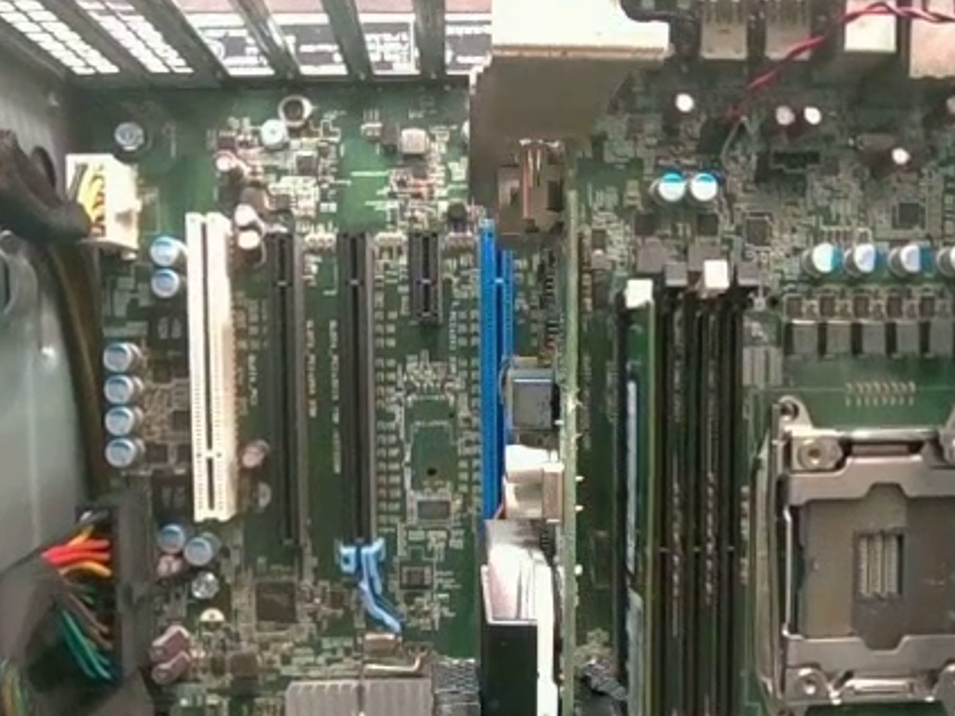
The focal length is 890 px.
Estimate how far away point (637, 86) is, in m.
0.259
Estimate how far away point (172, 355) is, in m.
0.259
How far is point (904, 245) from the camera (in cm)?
26.5
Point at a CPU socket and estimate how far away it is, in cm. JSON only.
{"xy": [877, 572], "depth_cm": 26.9}
